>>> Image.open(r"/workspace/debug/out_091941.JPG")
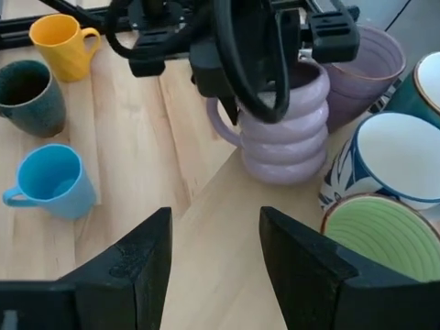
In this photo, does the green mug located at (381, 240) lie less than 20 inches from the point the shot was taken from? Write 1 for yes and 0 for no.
1
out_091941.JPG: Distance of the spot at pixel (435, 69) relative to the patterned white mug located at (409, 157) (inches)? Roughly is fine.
4
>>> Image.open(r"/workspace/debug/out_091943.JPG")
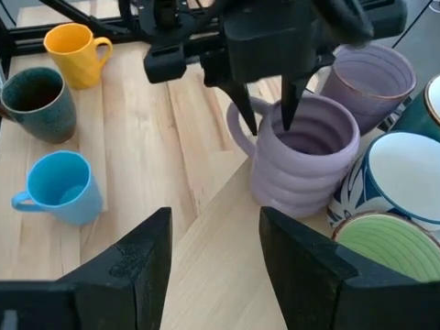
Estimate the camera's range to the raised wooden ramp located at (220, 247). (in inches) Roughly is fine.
12
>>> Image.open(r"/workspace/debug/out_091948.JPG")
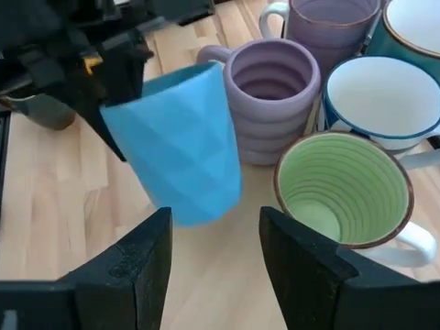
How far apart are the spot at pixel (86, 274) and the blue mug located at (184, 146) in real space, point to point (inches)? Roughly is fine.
5
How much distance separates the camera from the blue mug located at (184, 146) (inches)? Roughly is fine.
8
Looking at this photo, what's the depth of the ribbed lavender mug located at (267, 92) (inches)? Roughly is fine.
12
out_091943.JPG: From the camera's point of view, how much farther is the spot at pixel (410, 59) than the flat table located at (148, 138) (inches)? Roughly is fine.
58
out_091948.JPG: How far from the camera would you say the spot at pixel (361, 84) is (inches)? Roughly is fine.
10
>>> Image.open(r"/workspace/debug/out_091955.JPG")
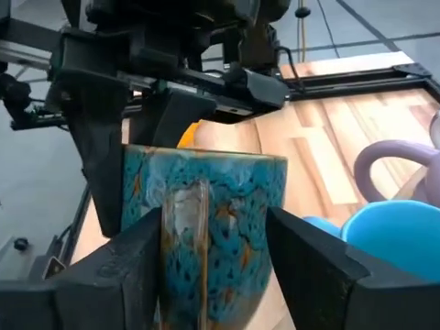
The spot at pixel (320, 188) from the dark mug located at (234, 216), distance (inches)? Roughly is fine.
18
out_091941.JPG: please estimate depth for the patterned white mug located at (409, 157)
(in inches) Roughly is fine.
10
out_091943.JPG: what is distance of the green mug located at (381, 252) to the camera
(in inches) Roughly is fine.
10
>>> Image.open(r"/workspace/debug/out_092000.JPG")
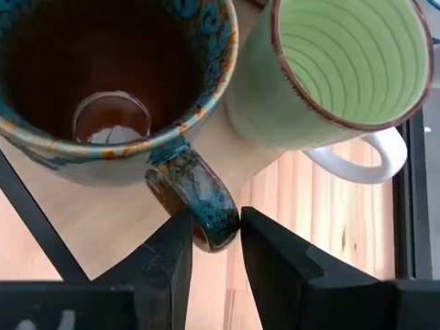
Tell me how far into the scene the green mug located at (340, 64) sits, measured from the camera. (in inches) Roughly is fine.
8
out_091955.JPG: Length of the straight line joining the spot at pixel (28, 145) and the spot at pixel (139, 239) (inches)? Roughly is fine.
91
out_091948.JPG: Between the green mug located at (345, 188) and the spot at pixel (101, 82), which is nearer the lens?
spot at pixel (101, 82)
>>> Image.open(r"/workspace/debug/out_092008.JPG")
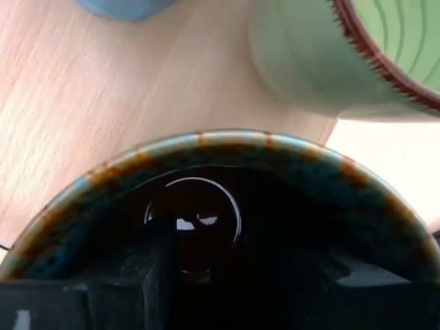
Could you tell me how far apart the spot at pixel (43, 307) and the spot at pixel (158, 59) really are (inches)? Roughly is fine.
6
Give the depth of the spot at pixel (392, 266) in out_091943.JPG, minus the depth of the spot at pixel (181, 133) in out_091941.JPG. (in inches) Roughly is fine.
-11
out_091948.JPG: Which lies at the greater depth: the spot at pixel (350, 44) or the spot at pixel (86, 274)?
spot at pixel (350, 44)
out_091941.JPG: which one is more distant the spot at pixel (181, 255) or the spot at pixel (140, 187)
spot at pixel (140, 187)
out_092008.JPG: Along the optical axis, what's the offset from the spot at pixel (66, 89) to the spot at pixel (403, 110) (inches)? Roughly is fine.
-3
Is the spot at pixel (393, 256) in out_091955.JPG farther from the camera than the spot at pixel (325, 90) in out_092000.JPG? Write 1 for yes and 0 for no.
1
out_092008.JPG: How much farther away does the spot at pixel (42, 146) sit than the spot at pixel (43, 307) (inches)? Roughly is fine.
5
